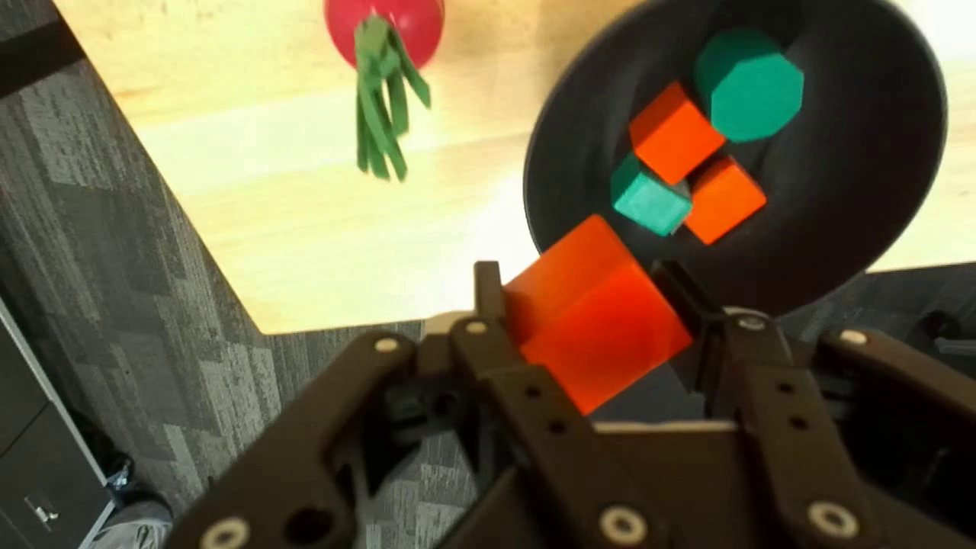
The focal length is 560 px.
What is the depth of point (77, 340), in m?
1.824
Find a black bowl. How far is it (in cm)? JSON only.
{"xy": [854, 175], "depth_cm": 26.3}
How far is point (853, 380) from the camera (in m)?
0.113
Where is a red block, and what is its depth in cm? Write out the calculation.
Position in the image: (610, 340)
Opposite edges: (541, 257), (635, 381)
Apparent size = sqrt((635 - 541)^2 + (381 - 257)^2) = 156 px
Real size ≈ 4.3 cm
Distance from the camera = focal length * real size / apparent size = 560 * 4.3 / 156 = 15.4 cm
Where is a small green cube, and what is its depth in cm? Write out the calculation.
Position in the image: (652, 201)
Opposite edges: (612, 175), (685, 217)
Apparent size = sqrt((685 - 612)^2 + (217 - 175)^2) = 84 px
Real size ≈ 4.3 cm
Distance from the camera = focal length * real size / apparent size = 560 * 4.3 / 84 = 28.7 cm
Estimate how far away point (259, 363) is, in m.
1.812
